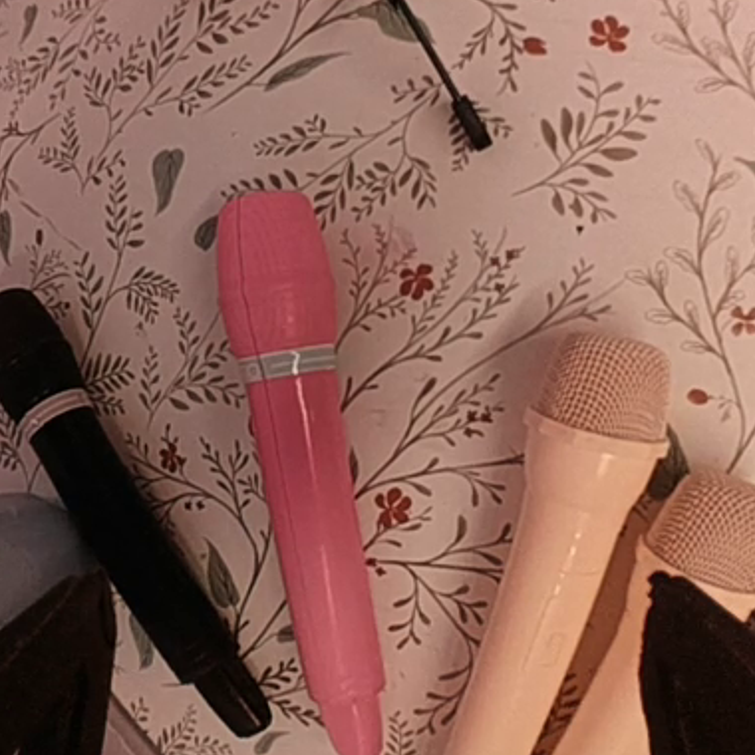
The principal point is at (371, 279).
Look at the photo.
> camera frame is x right, y down, z forward. where is the black mic, in inches?
(-6.2, 1.4, 11.2)
> What would the camera-frame (x right, y down, z forward) coordinates of the pink microphone be, in inches, if you shifted the origin to the gripper's fingertips?
(-1.4, -2.3, 5.8)
